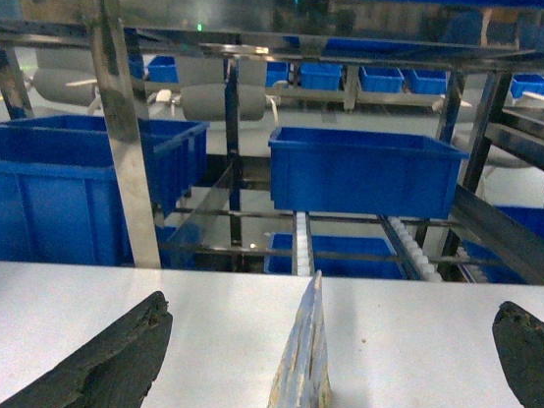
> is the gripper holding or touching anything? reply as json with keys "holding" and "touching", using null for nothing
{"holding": null, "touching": null}
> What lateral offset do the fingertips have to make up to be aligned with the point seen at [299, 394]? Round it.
left 1 cm
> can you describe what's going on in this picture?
a white surface fills the foreground, with two dark gripper fingers poking in from the left and right edges and a thin, shiny, upright object between them. behind it is a metal frame with rails, holding blue bins at different levels. some light grey rounded shapes show through the frame further back.
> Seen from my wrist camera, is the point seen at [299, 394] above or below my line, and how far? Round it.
down 13 cm
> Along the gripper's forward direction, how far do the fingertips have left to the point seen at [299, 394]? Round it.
7 cm
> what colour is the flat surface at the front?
white
